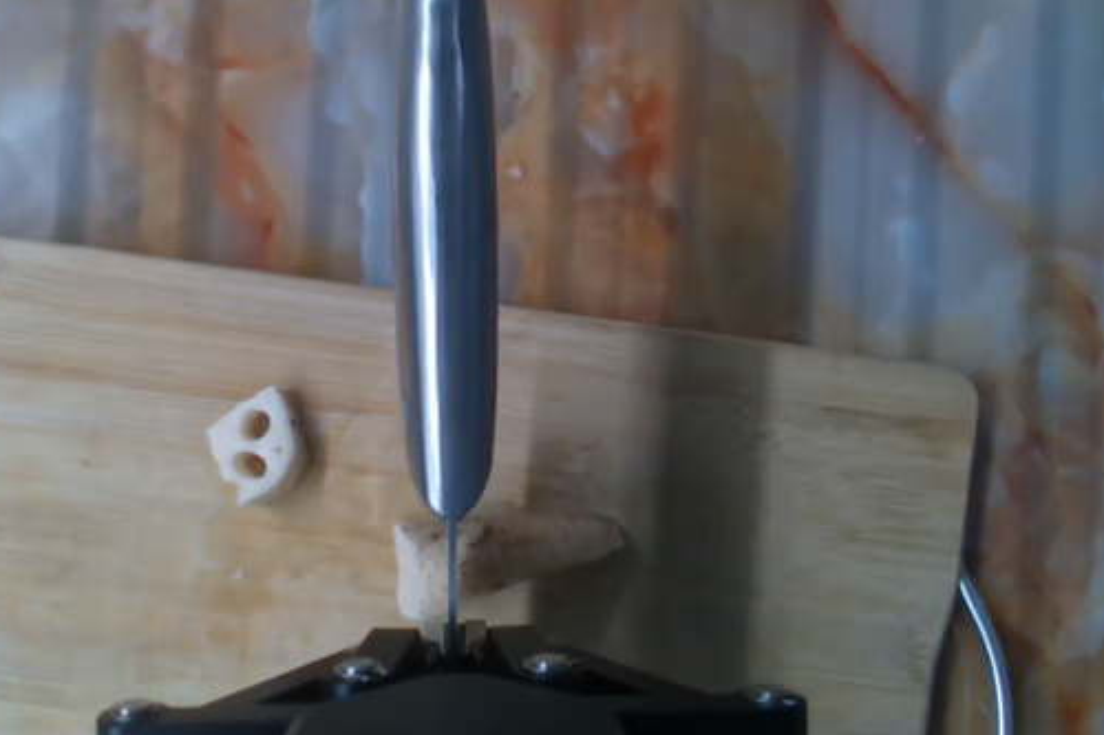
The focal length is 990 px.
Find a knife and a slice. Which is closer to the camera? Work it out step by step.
Knife: at (447, 265), depth ≈ 16.0 cm
Slice: at (257, 446), depth ≈ 29.6 cm
Comparison: 16.0 < 29.6
Answer: knife
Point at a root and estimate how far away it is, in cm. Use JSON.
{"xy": [506, 557], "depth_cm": 29.9}
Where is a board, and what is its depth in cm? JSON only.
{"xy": [69, 555], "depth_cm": 30.5}
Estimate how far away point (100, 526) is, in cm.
30.6
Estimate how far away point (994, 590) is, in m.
0.33
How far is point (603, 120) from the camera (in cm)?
33.2
